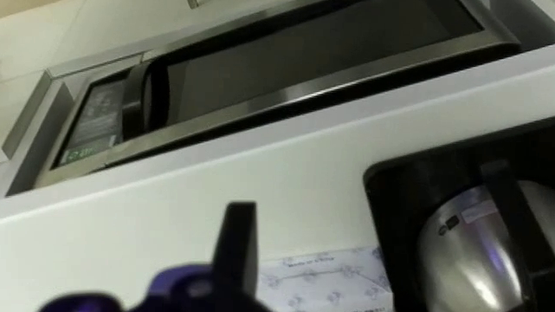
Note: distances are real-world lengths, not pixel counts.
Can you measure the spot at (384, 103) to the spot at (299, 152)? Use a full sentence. The segment joining the spot at (384, 103) and the spot at (299, 152) has a length of 9cm.
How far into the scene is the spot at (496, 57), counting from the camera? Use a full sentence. The depth of the spot at (496, 57) is 64cm.
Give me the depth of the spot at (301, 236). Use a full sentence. In camera coordinates, the spot at (301, 236) has a depth of 63cm.
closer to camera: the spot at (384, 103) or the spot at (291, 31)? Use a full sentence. Weighing the spot at (384, 103) against the spot at (291, 31) for camera distance, the nearer is the spot at (384, 103).
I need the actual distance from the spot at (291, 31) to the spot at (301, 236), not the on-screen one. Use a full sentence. The spot at (291, 31) and the spot at (301, 236) sit about 33cm from each other.
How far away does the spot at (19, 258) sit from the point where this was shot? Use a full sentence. Looking through the camera, the spot at (19, 258) is about 63cm away.
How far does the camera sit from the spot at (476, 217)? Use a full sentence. The spot at (476, 217) sits 56cm from the camera.
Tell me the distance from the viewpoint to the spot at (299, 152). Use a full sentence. Measured from the camera, the spot at (299, 152) is 58cm away.
